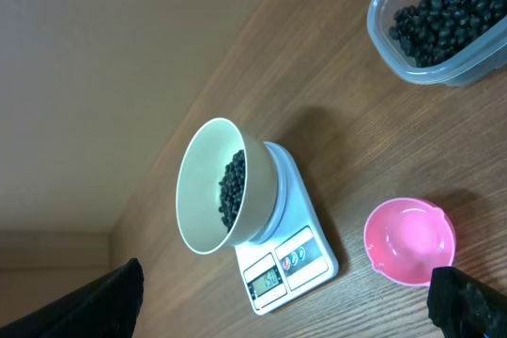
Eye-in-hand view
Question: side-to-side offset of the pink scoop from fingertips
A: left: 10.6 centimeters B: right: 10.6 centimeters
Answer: B: right: 10.6 centimeters

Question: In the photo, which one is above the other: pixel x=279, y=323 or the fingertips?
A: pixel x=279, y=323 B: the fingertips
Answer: B: the fingertips

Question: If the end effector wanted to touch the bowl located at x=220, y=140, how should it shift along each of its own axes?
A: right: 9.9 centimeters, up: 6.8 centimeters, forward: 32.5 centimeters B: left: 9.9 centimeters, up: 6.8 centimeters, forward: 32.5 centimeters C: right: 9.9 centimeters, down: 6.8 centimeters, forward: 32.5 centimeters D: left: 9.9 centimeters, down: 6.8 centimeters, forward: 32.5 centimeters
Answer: D: left: 9.9 centimeters, down: 6.8 centimeters, forward: 32.5 centimeters

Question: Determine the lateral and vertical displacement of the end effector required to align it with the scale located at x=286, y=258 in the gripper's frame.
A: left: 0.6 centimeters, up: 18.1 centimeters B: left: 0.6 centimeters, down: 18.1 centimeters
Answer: B: left: 0.6 centimeters, down: 18.1 centimeters

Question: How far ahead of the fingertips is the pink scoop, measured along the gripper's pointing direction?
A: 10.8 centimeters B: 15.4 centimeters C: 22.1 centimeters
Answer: B: 15.4 centimeters

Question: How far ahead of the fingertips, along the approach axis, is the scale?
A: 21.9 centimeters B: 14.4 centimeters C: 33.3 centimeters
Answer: A: 21.9 centimeters

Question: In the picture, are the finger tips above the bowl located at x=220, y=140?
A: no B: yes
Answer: A: no

